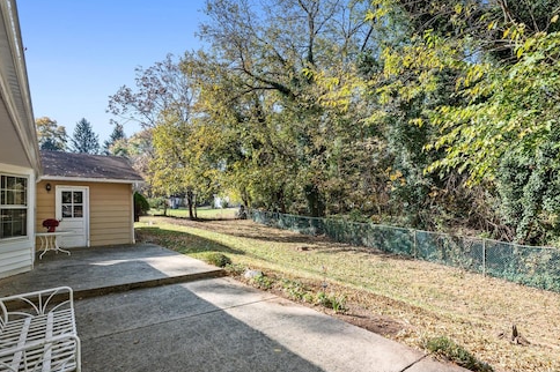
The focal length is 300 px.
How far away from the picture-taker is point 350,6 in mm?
12389

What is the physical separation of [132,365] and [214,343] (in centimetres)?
78

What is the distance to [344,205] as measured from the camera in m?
14.2

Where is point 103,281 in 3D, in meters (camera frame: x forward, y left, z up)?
(5.30, 3.06, -1.68)

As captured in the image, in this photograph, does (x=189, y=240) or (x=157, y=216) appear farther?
(x=157, y=216)

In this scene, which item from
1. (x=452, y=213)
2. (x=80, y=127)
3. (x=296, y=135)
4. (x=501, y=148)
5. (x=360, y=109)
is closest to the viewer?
(x=501, y=148)

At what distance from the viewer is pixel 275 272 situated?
21.4ft

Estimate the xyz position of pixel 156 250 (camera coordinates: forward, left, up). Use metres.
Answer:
(8.68, 3.50, -1.86)

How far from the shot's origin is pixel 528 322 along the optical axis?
16.7ft

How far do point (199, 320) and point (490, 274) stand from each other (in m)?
7.83

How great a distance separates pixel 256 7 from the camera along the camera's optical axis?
1295cm

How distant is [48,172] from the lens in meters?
8.89

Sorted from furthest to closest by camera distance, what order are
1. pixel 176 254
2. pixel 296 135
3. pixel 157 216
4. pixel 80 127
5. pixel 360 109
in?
pixel 80 127 > pixel 157 216 > pixel 296 135 > pixel 360 109 > pixel 176 254

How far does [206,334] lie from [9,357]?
1.68 m

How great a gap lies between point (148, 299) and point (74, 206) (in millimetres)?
6411

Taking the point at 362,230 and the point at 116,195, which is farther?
the point at 362,230

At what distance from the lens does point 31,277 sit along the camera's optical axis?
18.9 ft

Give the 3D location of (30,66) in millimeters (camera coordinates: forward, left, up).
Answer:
(2516, 1970, 941)

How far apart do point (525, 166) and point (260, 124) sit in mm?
9767

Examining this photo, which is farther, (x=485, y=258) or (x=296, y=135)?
(x=296, y=135)

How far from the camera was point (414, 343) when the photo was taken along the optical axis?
3.06m

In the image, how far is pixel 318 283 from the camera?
590 cm

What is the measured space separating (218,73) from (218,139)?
2697 millimetres
